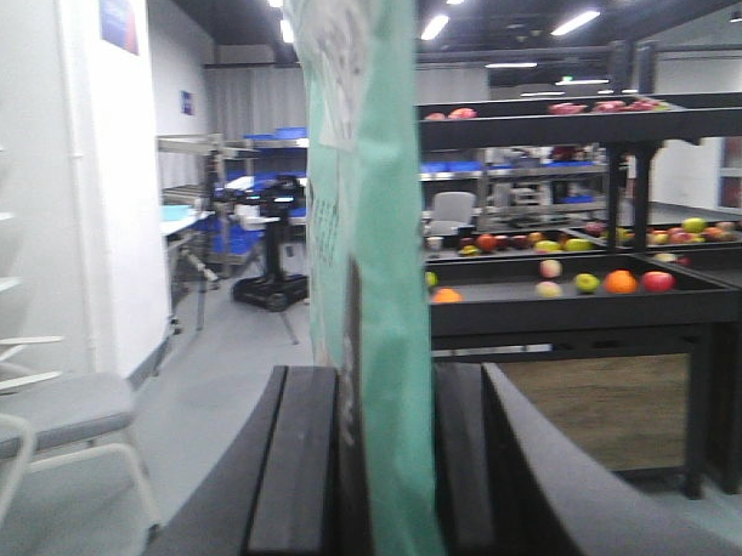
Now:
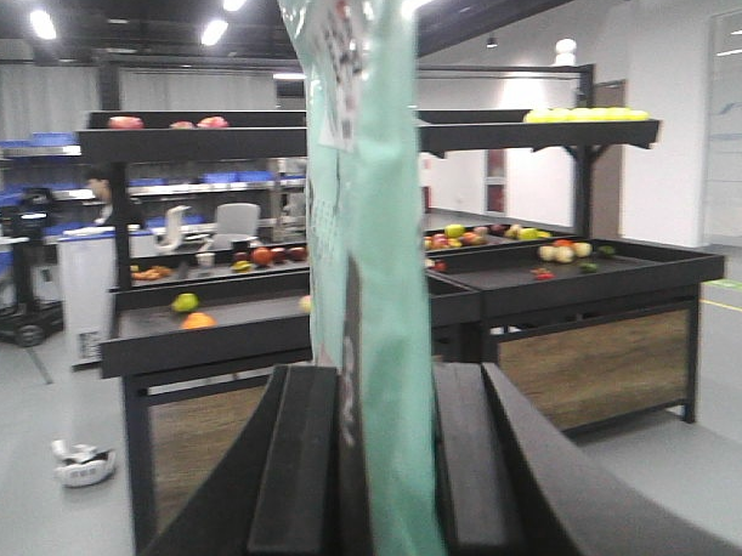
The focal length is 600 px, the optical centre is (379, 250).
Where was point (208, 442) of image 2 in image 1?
hidden
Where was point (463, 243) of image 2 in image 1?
[706, 238]
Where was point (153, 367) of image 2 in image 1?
hidden
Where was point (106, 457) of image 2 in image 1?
hidden
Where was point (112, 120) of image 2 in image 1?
hidden
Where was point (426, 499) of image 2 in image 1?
moved
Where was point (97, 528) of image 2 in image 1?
hidden
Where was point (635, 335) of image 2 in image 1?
out of view
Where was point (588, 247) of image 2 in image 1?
out of view
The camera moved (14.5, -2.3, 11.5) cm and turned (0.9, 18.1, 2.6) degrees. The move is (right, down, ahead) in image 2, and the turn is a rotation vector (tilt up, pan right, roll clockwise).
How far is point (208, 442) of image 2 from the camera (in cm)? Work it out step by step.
In image 1: hidden, so can't triangulate
Depth ~ 174.2 cm
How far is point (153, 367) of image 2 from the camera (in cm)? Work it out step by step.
In image 1: hidden, so can't triangulate
Depth ~ 160.7 cm
